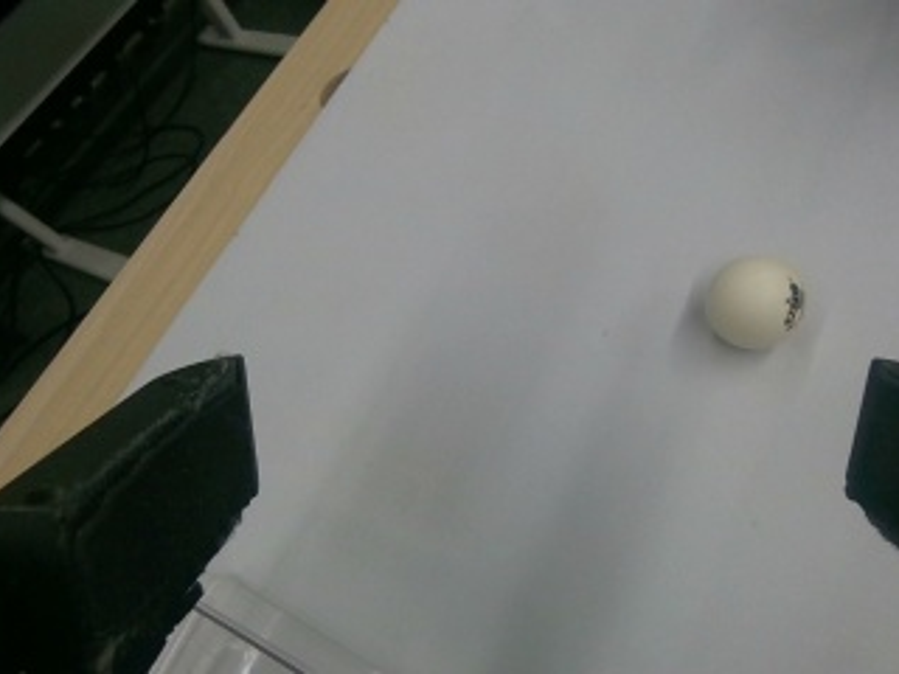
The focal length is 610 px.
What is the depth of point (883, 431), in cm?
7.2
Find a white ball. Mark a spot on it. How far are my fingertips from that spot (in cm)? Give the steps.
Where the fingertips would meet: at (549, 377), depth ≈ 11.4 cm
White ball: at (757, 301), depth ≈ 24.5 cm
Ahead = object depth - fingertip depth = 24.5 - 11.4 = 13.1 cm
Right of the fingertips ≈ 9.5 cm
Down from the fingertips ≈ -2.2 cm
Total distance = √(ahead² + right² + down²) = √(13.1² + 9.5² + (-2.2)²) = 16.3 cm
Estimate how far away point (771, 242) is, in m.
0.297
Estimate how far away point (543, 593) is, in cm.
25.0
